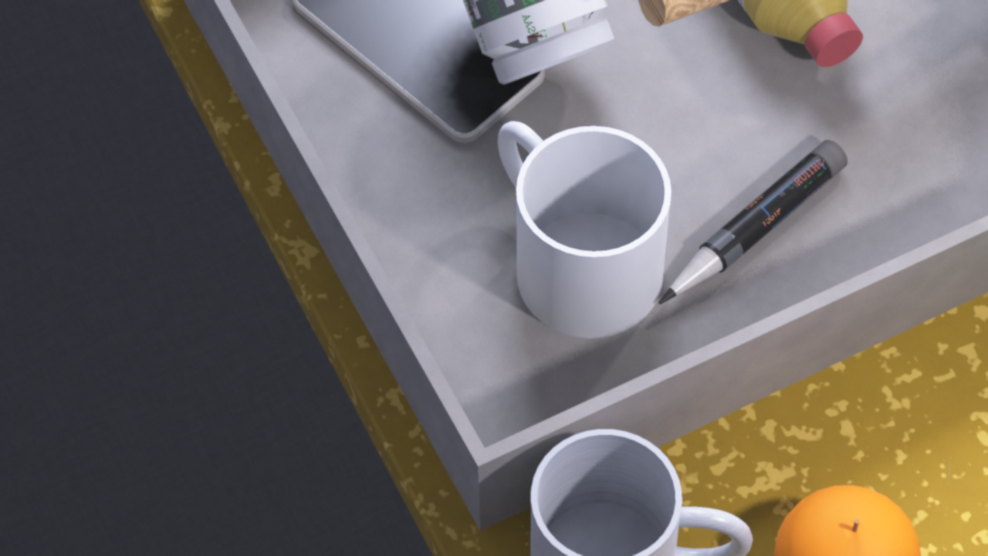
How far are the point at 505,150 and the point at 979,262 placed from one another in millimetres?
258

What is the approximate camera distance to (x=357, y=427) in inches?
92.48

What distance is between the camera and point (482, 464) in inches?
48.70

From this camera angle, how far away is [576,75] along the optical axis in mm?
1441

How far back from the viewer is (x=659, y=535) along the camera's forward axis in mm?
1295

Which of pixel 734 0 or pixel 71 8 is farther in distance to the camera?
pixel 71 8

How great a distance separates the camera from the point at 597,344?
1.352 metres

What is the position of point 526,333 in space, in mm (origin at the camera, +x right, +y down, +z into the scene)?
(17, 30, 1356)

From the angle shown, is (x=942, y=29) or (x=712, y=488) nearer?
(x=712, y=488)

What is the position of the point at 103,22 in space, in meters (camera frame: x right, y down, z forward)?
(-0.399, -0.261, 2.586)

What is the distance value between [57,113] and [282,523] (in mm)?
512

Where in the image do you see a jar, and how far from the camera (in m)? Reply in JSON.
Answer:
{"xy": [536, 32], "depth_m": 1.364}

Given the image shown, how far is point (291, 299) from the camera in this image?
2419 millimetres

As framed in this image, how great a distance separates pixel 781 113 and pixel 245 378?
1.045m

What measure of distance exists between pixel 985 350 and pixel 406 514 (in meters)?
1.026

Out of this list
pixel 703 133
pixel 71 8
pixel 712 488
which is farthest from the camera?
pixel 71 8

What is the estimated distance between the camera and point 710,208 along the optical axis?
4.578ft

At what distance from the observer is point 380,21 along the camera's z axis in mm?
1452

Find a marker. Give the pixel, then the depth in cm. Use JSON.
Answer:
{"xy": [761, 215], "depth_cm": 137.1}
